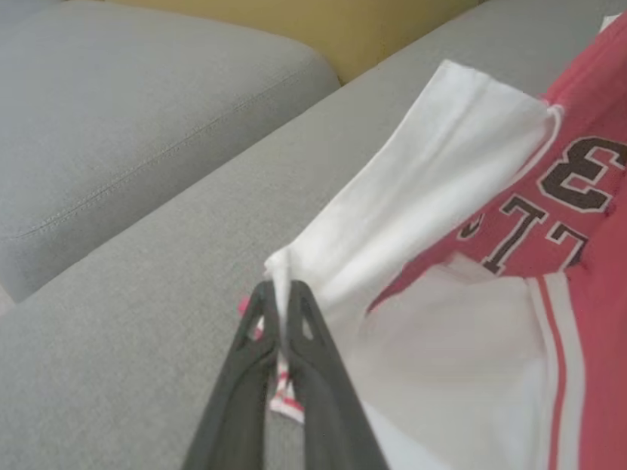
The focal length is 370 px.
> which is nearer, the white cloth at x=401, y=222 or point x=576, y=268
the white cloth at x=401, y=222
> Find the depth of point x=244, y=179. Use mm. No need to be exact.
about 322 millimeters
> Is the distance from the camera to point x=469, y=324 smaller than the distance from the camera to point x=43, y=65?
yes
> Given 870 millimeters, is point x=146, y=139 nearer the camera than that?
yes
